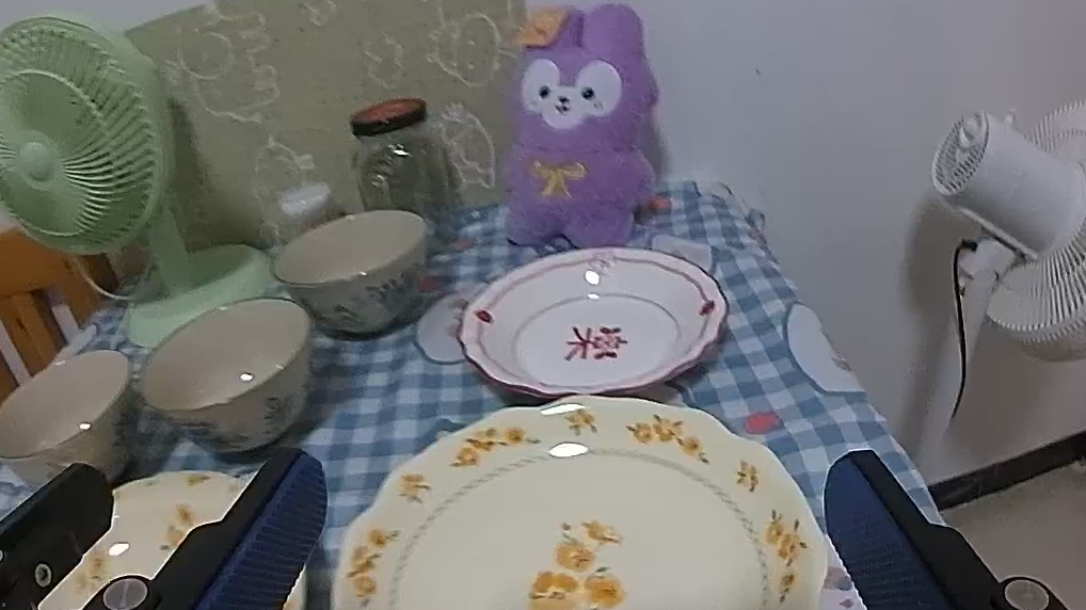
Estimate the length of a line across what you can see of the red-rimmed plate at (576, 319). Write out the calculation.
Physical size ≈ 17.6 cm
Edge pixels: (460, 329), (725, 314)
Apparent size = sqrt((725 - 460)^2 + (329 - 314)^2) = 265 px
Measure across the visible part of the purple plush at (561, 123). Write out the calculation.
Physical size ≈ 11.3 cm
Edge pixels: (517, 121), (645, 127)
Apparent size = sqrt((645 - 517)^2 + (127 - 121)^2) = 128 px
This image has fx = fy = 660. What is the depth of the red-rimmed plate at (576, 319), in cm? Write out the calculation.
Distance from the camera = focal length * physical size / apparent size = 660 * 17.6 / 265 = 43.8 cm
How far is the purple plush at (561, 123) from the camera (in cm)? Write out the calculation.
Distance from the camera = focal length * physical size / apparent size = 660 * 11.3 / 128 = 58.3 cm
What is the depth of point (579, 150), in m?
0.553
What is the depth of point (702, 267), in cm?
51.2
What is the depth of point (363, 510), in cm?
34.0
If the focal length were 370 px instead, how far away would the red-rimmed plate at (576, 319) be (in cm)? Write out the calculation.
Distance from the camera = focal length * physical size / apparent size = 370 * 17.6 / 265 = 24.6 cm
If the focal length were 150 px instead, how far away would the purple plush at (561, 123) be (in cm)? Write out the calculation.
Distance from the camera = focal length * physical size / apparent size = 150 * 11.3 / 128 = 13.2 cm
